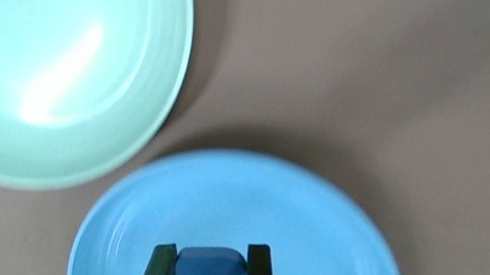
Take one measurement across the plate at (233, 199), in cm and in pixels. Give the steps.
Physical size: about 16.6 cm
Edges: (77, 235), (382, 237)
Apparent size = sqrt((382 - 77)^2 + (237 - 235)^2) = 305 px
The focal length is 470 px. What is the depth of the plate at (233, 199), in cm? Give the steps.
Depth = focal length * physical size / apparent size = 470 * 16.6 / 305 = 25.6 cm
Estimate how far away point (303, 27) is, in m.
0.253
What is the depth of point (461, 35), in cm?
24.5
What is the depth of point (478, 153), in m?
0.259
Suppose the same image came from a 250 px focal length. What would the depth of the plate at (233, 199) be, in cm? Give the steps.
Depth = focal length * physical size / apparent size = 250 * 16.6 / 305 = 13.6 cm
